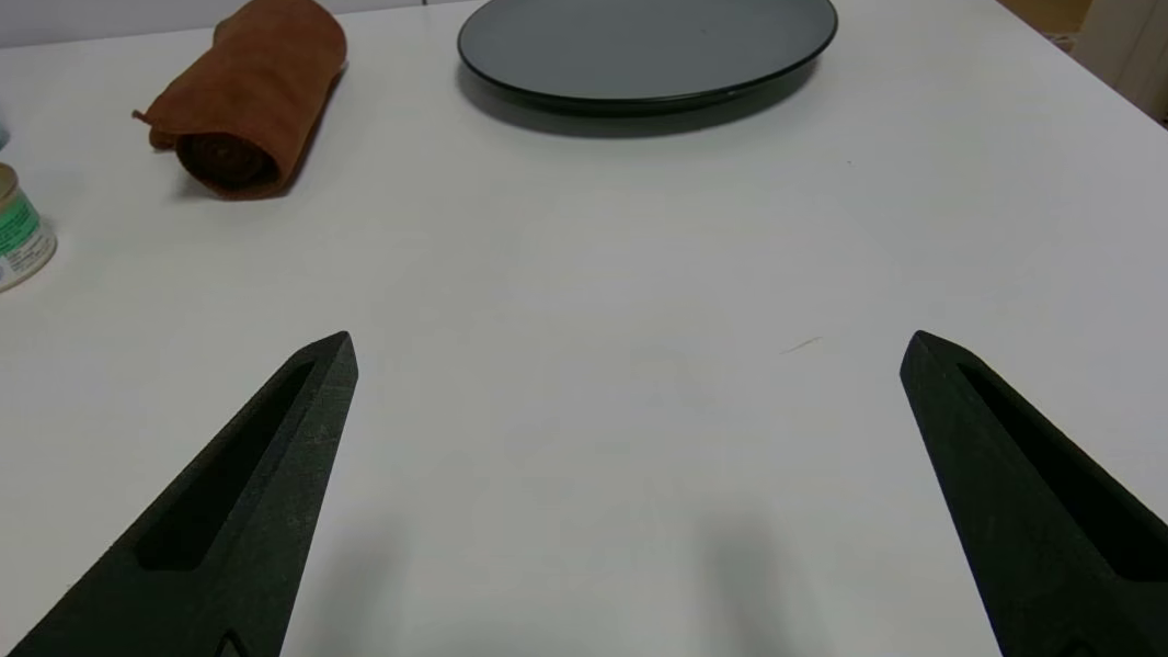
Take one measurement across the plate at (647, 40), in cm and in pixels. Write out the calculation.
Real size ≈ 21.3 cm
Edge pixels: (458, 51), (822, 51)
Size in pixels = 822 − 458 = 364 px
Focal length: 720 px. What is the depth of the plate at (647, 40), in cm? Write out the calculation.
Depth = focal length × real size ÷ size in pixels = 720 × 21.3 ÷ 364 = 42.1 cm
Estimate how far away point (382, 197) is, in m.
0.364
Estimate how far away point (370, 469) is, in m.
0.231
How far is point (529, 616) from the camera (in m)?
0.188
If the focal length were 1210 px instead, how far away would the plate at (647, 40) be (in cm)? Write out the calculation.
Depth = focal length × real size ÷ size in pixels = 1210 × 21.3 ÷ 364 = 70.8 cm
